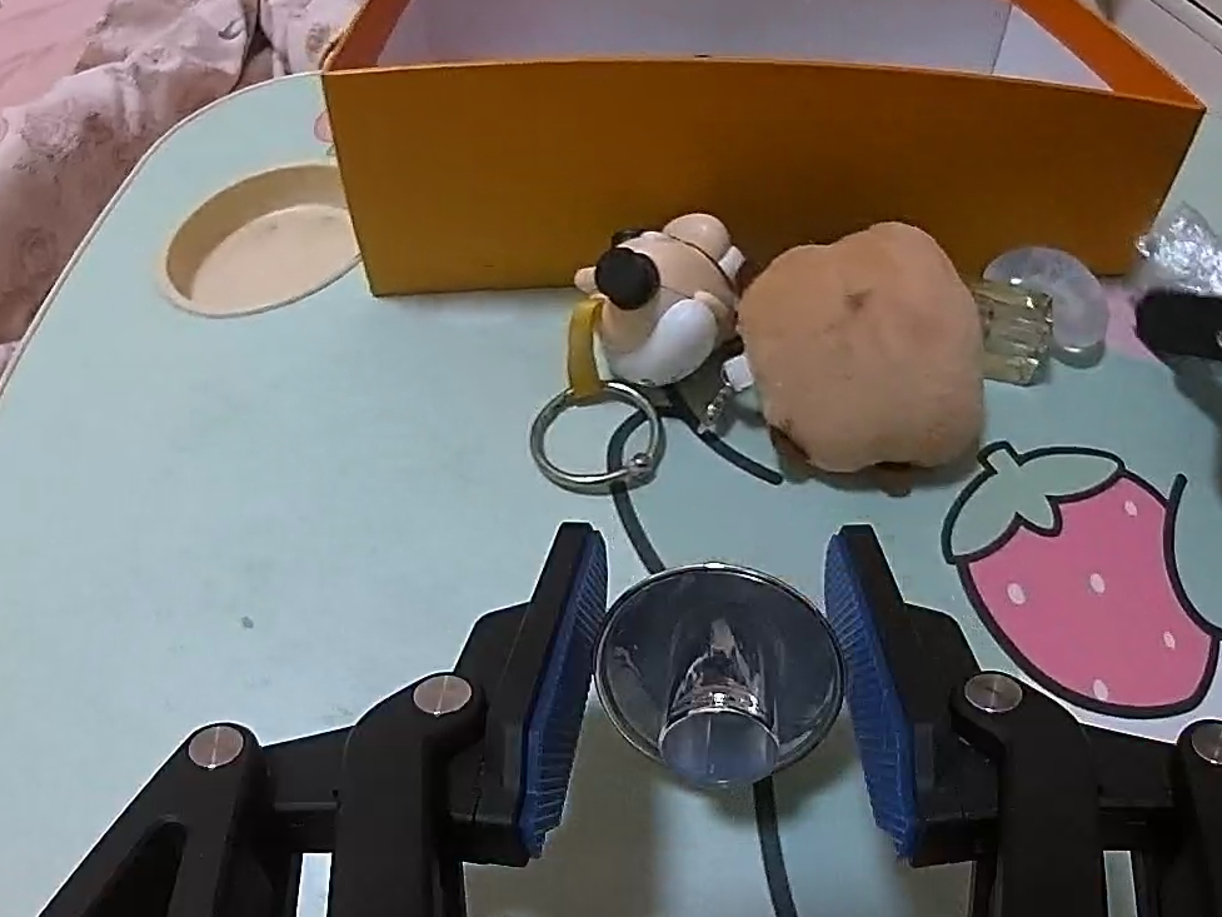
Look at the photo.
How far off is the tan plush toy at (863, 342) from the orange box at (537, 88) in cm? 8.7 cm.
How wide is the tan plush toy at (863, 342) from the gripper's point of view in cm? 4.9 cm.
Tell me how far into the scene the tan plush toy at (863, 342) sits, measured from the camera. In cm, please. 14.9 cm.
Tell me the distance from the viewpoint to the orange box at (537, 88). In cm, please. 15.5 cm.
